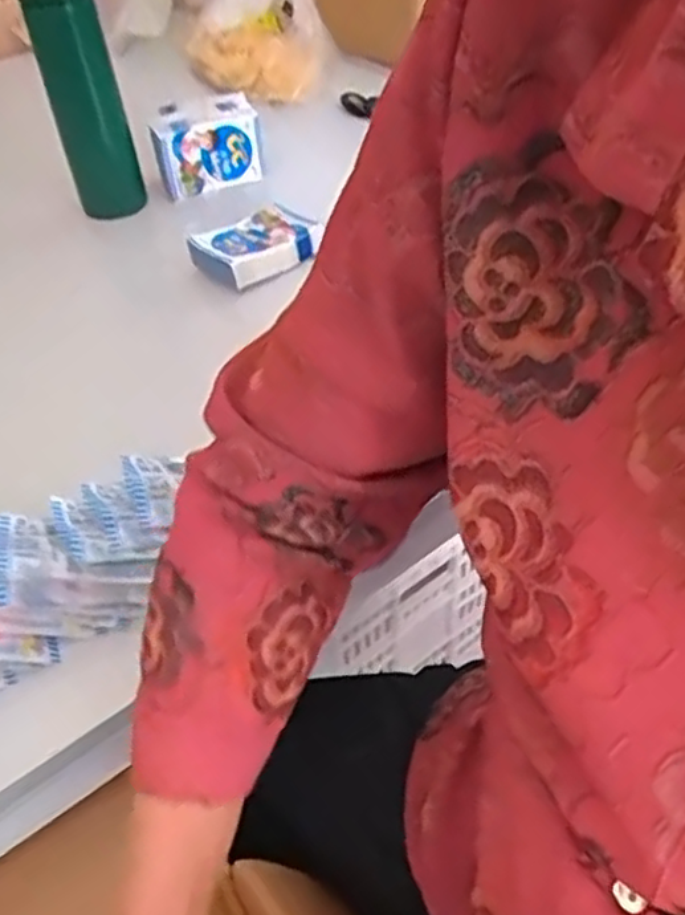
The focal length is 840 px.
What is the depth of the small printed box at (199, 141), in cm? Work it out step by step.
Opposite edges: (153, 151), (258, 127)
Real size ≈ 11.9 cm
Size in the image = sqrt((258 - 153)^2 + (151 - 127)^2) = 108 px
Distance = focal length * real size / size in the image = 840 * 11.9 / 108 = 92.6 cm
